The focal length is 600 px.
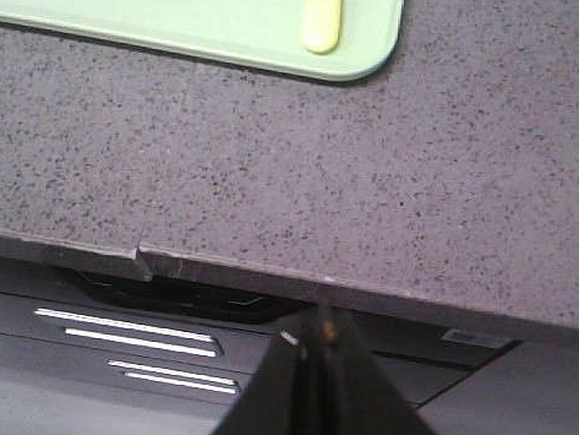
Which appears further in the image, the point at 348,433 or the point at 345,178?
the point at 345,178

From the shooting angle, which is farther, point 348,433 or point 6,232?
point 6,232

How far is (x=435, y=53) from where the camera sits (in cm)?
35.2

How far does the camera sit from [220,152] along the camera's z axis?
0.326m

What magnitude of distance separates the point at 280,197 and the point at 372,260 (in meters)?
0.058

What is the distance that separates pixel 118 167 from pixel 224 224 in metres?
0.066

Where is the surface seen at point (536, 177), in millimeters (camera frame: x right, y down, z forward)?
(132, -22, 319)

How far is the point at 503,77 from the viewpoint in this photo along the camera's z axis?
1.131ft

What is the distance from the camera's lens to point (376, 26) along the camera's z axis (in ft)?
1.171

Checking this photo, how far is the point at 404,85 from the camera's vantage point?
1.125 feet

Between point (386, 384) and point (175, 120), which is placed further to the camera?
point (175, 120)

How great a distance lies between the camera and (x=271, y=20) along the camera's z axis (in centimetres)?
35.9

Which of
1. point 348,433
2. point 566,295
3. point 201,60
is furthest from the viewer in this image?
point 201,60

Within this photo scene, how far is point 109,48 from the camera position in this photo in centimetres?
35.3

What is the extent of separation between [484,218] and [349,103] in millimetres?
97

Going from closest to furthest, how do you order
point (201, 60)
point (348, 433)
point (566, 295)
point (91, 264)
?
point (348, 433) < point (566, 295) < point (91, 264) < point (201, 60)

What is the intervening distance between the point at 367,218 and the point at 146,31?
0.170 m

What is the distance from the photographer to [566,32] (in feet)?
1.175

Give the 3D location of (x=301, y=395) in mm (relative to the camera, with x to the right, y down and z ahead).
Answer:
(2, 25, 87)

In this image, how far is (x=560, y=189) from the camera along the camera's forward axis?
316mm

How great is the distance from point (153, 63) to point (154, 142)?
53mm

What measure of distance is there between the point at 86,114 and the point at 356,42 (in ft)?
0.523

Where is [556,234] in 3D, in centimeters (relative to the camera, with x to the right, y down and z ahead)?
(13.6, 0.9, 30.6)
